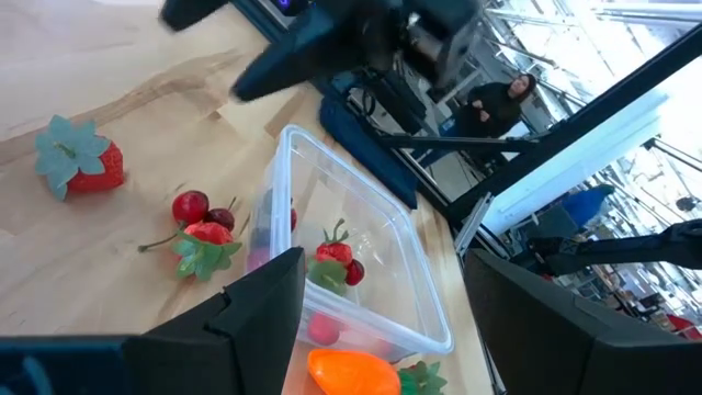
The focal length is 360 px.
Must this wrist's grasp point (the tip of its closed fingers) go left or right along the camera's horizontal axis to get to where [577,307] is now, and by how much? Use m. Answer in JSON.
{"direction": "right", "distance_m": 0.033}

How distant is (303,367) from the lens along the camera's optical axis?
21.4cm

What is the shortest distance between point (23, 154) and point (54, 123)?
20 mm

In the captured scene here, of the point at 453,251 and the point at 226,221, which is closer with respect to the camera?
the point at 226,221

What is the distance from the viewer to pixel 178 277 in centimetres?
18.9

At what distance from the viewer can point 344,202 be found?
34.1 centimetres

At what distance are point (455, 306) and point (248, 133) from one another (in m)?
0.289

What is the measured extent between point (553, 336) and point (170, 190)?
0.218m

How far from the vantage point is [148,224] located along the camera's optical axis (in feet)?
0.637

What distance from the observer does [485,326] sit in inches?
3.60

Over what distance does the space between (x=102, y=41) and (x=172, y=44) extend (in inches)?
2.79

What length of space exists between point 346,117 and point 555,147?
0.967 feet

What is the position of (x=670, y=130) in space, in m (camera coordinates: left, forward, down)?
(-1.474, 1.641, -0.326)

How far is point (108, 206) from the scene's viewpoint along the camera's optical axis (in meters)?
0.183

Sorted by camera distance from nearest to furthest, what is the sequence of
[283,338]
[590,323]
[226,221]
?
[590,323] → [283,338] → [226,221]

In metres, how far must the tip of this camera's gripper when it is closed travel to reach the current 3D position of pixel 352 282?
0.177

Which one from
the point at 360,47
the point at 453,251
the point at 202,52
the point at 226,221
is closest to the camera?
the point at 360,47

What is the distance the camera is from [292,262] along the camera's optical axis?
92 millimetres

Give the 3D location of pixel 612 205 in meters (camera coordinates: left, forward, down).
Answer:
(-1.459, 1.991, 0.033)

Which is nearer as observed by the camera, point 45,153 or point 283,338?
point 283,338

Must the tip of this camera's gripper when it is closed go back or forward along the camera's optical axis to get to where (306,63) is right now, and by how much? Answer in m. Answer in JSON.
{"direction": "forward", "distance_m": 0.042}

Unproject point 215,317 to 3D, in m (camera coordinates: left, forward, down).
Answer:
(0.025, 0.063, 0.021)

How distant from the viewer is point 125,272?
170 mm

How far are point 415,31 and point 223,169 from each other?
6.63 inches

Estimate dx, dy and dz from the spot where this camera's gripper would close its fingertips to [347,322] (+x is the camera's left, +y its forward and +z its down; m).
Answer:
(0.014, 0.092, 0.050)

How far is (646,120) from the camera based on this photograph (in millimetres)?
1642

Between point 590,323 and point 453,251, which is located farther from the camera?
point 453,251
